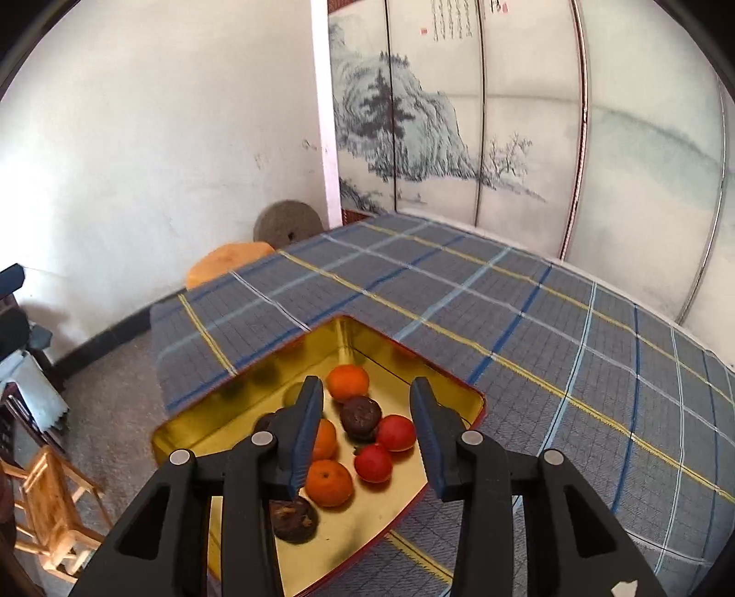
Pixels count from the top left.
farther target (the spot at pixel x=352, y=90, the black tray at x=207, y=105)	Not in view
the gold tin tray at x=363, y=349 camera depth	30 cm
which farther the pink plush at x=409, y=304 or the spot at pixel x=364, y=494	Not in this picture
